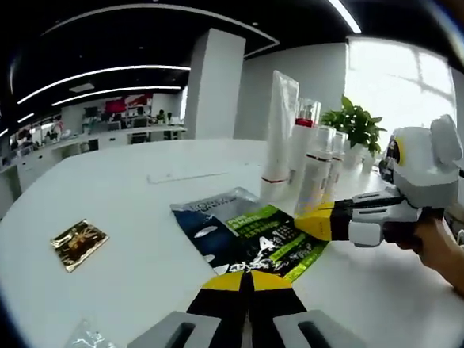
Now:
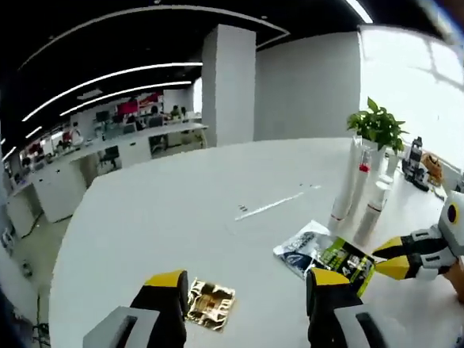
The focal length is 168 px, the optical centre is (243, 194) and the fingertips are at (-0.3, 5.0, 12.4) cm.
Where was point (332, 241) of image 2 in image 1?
[259, 208]
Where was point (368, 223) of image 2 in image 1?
[310, 180]
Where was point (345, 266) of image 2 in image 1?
[266, 237]
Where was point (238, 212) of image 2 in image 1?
[162, 177]
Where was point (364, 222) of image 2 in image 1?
[305, 181]
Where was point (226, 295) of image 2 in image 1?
[96, 235]
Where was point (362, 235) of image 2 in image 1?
[303, 202]
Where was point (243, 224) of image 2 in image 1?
[161, 185]
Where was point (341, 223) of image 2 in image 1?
[280, 190]
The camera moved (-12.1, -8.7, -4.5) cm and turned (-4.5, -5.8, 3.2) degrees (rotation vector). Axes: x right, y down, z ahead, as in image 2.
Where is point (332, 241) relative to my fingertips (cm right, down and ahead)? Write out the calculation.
Same point in image 1: (259, 208)
Lens distortion: too large to triangulate
Depth by eye ≈ 26.9 cm
Right of the camera ≈ 16.5 cm
Down from the camera ≈ 8.7 cm
From the fingertips = (right, down, depth) − fingertips = (16.5, 8.7, 26.9) − (-0.3, 5.0, 12.4) = (16.8, 3.7, 14.5) cm
Between the fingers? no
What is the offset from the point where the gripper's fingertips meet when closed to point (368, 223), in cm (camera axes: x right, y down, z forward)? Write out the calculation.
Same point in image 1: (310, 180)
Lens distortion: too large to triangulate
Depth by eye ≈ 22.5 cm
Right of the camera ≈ 21.4 cm
Down from the camera ≈ 5.0 cm
From the fingertips = (right, down, depth) − fingertips = (21.4, 5.0, 22.5) − (-0.3, 5.0, 12.4) = (21.7, 0.0, 10.1) cm
Between the fingers? no
